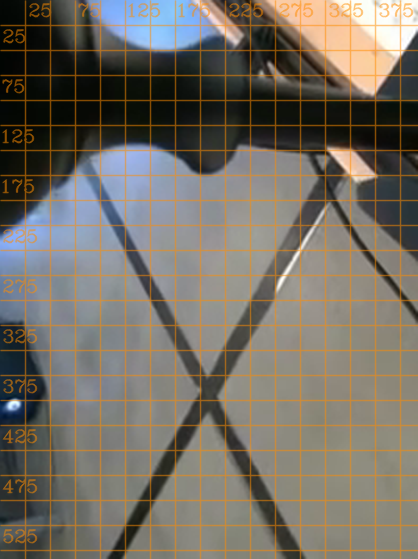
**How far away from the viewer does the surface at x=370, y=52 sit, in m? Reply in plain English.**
I'd say 0.5 metres.

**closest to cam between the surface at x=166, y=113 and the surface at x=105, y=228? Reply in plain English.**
The surface at x=166, y=113 sits closer.

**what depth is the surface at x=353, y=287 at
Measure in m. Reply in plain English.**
Close to 1.8 metres.

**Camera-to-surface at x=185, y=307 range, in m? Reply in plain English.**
The surface at x=185, y=307 sits about 2.5 metres away.

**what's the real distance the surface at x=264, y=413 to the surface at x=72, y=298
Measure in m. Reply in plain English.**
Looks like 1.5 metres.

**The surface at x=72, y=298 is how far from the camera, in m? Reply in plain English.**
Depth: 3.3 metres.

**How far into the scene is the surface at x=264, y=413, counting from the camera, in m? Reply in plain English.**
Depth: 2.1 metres.

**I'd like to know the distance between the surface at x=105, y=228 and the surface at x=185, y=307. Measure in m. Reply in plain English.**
My estimate is 0.7 metres.

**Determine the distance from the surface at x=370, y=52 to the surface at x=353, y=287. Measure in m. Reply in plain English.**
1.3 metres or so.

